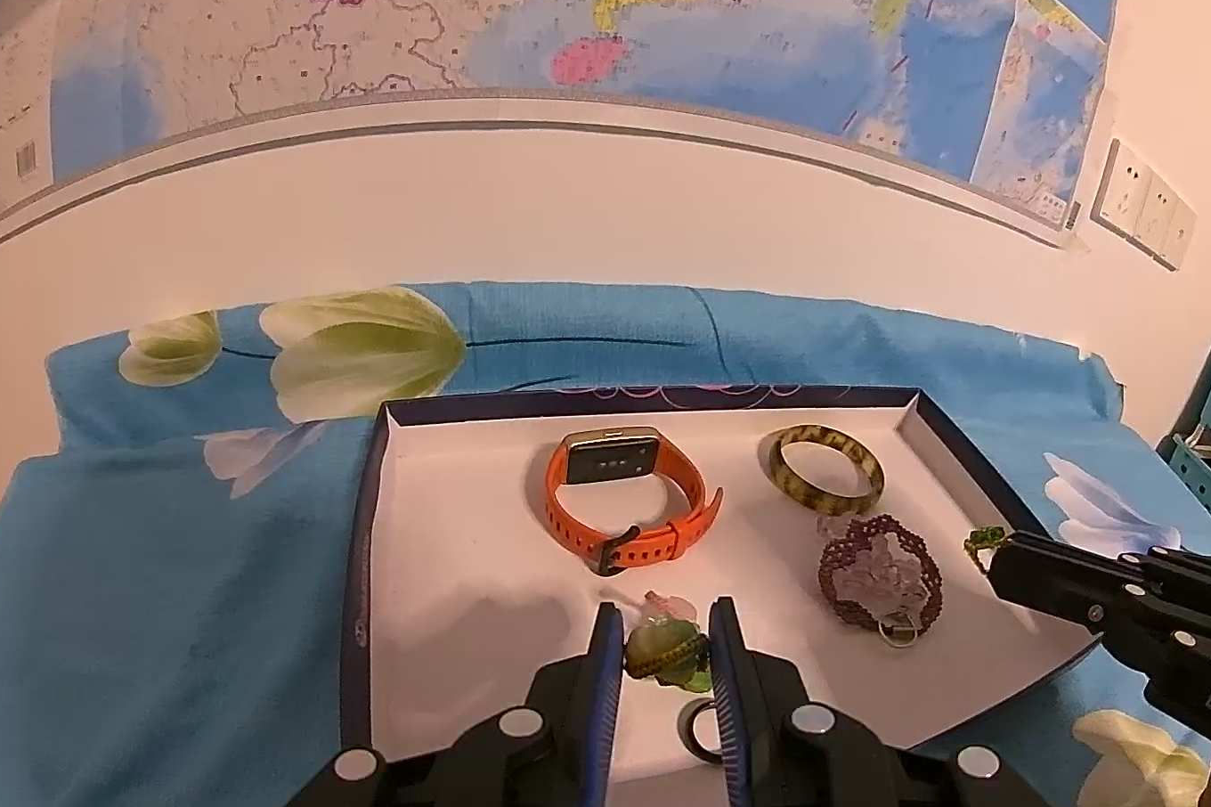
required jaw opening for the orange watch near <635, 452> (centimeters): 7
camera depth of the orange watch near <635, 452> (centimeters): 24
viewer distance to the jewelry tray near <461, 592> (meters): 0.19
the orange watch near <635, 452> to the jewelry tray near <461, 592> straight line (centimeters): 9
